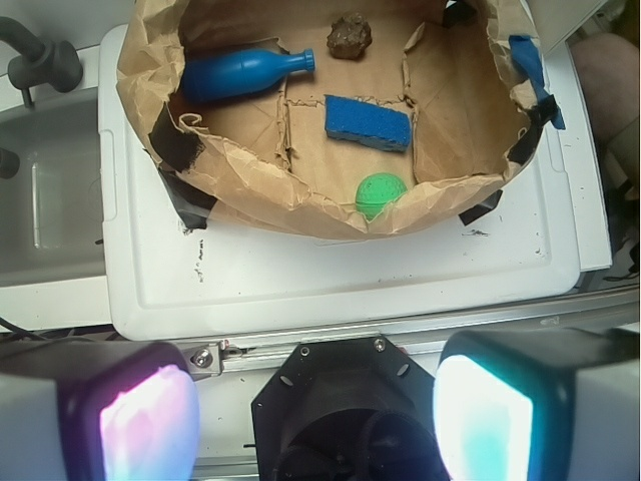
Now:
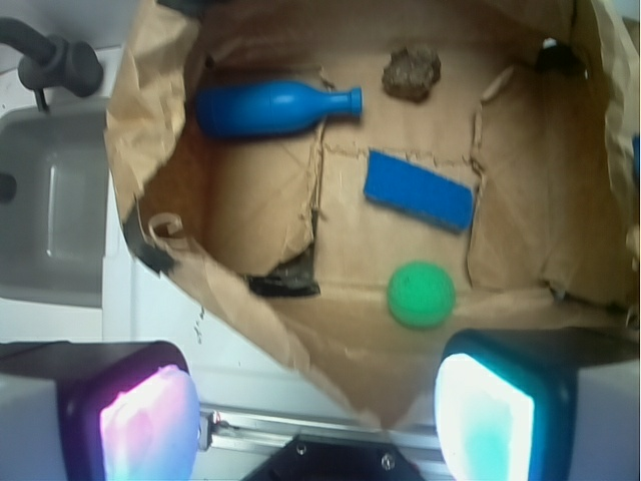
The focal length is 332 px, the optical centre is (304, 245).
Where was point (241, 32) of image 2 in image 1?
[210, 16]
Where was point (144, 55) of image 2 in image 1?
[150, 18]
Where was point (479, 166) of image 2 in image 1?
[411, 101]
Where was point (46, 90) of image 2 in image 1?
[31, 89]
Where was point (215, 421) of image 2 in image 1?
[224, 347]
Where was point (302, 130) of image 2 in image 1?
[269, 89]
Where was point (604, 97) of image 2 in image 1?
[486, 19]
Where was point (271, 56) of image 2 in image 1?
[235, 35]
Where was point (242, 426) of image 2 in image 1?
[249, 346]
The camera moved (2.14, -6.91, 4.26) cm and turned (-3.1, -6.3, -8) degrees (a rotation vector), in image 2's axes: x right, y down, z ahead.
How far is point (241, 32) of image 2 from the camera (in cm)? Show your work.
Same point in image 1: (210, 16)
Lens distortion: too large to triangulate
Estimated depth ≈ 21.9 cm
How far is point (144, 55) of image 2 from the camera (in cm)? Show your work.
Same point in image 1: (150, 18)
Lens distortion: too large to triangulate
Estimated depth ≈ 14.1 cm
